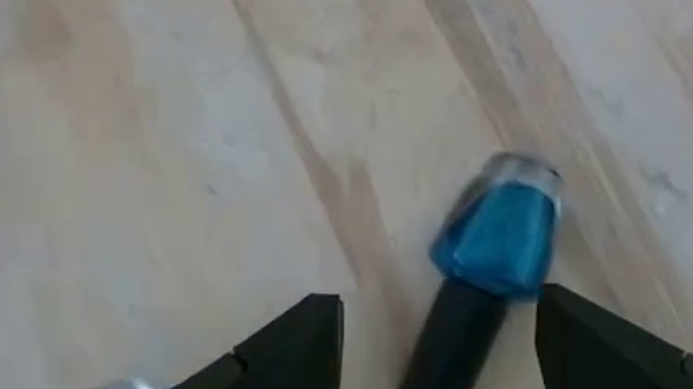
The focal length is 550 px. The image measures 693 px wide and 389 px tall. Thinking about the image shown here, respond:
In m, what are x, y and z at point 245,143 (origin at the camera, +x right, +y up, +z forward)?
(-0.026, 0.013, 0.145)

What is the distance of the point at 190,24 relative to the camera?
15.5 centimetres

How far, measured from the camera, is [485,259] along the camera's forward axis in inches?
4.61

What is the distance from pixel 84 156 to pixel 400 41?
0.090 metres

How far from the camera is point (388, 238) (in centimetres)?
13.3

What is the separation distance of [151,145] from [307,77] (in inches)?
1.79

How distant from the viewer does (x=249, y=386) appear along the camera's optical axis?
65mm

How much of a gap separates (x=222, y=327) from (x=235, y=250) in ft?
0.063

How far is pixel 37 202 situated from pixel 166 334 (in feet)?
0.171

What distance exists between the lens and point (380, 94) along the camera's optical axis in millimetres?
141

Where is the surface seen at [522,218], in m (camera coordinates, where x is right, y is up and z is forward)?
(0.039, -0.005, 0.119)

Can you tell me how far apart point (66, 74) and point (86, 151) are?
2.4 cm

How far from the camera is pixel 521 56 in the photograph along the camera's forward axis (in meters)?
0.137

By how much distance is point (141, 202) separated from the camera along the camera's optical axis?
146 millimetres

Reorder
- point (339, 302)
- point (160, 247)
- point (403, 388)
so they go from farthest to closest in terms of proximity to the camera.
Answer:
point (160, 247) → point (403, 388) → point (339, 302)

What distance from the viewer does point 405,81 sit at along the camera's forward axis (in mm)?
141

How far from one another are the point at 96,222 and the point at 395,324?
0.083 metres

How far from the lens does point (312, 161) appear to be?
140 millimetres

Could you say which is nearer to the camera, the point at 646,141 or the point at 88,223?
the point at 646,141

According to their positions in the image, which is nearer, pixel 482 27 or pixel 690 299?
pixel 690 299

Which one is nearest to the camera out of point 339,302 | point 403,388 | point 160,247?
point 339,302

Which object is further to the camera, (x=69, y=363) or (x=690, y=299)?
(x=69, y=363)

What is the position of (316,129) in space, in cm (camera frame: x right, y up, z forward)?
(-0.7, 1.7, 14.2)
